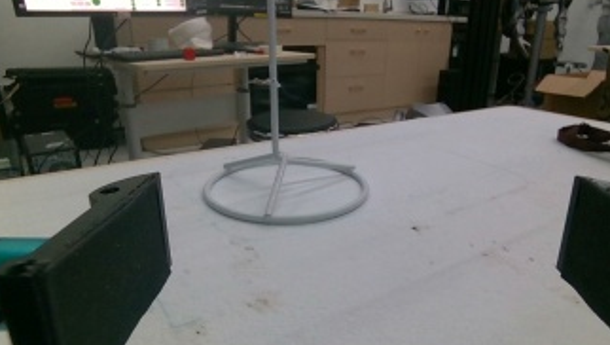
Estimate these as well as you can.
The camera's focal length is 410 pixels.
Looking at this photo, is the surface at 402,311 or the surface at 489,19 farther from where the picture was taken?
Answer:
It would be the surface at 489,19.
Who's farther from the camera here, the surface at 576,82 or the surface at 173,196?
Answer:
That's the surface at 576,82.
Camera distance of the surface at 341,67?
Answer:
It's roughly 2.99 meters from the lens.
How far do you reckon the surface at 576,82 is from the surface at 216,14?
Answer:
Straight line: 1.82 meters.
How far is it from the surface at 341,67 over to the surface at 489,19?
Answer:
About 1.66 meters, straight-line.
How far from the camera would you say the surface at 216,14 is?
Answer:
I'd estimate 1.89 meters.
What depth does the camera see the surface at 69,196 at?
Answer:
Approximately 0.34 meters.
